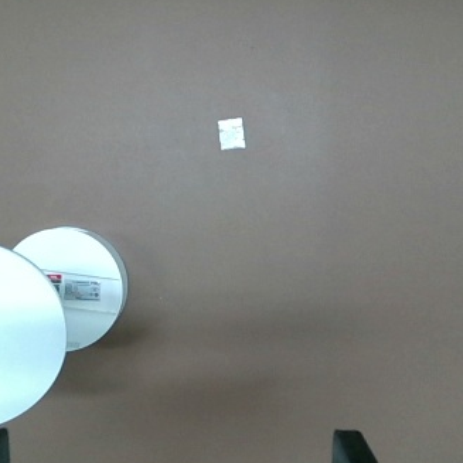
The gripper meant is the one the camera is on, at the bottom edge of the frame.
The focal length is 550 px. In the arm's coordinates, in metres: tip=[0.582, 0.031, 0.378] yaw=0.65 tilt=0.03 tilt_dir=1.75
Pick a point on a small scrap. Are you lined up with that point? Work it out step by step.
Small scrap: at (231, 135)
Where the gripper would land: (193, 272)
Gap right in the image ≈ 0.041 m
Gap up in the image ≈ 0.136 m
Image right, in the arm's axes = (cos(yaw), sin(yaw)) = (cos(0.65), sin(0.65)) = (0.796, 0.605)
Image up, in the arm's axes = (-sin(yaw), cos(yaw)) = (-0.605, 0.796)
Move = gap right * image right + gap up * image up = 0.041 * (0.796, 0.605) + 0.136 * (-0.605, 0.796) = (-0.050, 0.133) m
Target = tip + move = (0.582, 0.031) + (-0.050, 0.133) = (0.532, 0.164) m
Distance to move = sqrt((-0.050)^2 + 0.133^2) = 0.142 m
Lined up (within 0.02 m)? 0.142 >= 0.02, so no
